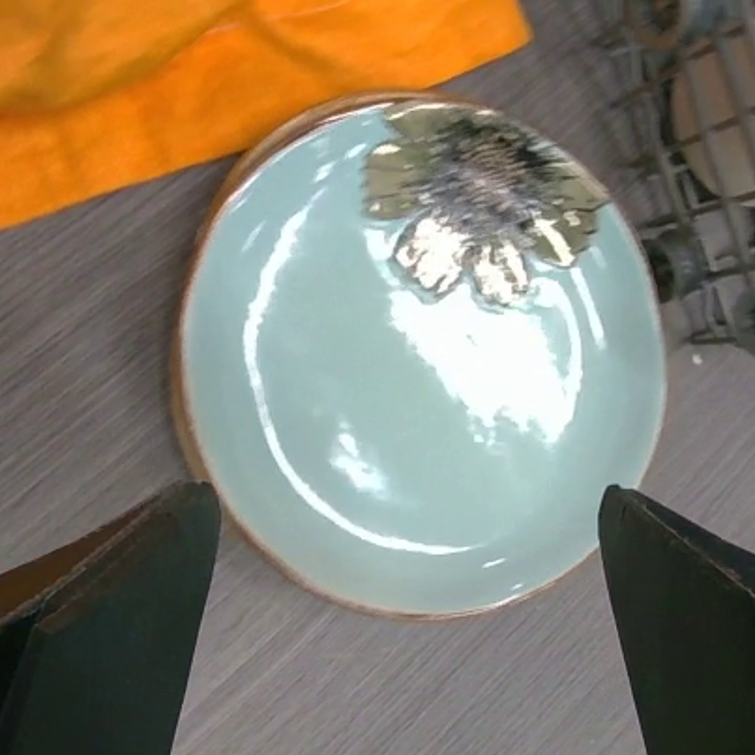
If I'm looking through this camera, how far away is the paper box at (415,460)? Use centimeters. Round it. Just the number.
No paper box in view
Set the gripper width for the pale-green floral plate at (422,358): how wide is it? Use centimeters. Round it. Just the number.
20
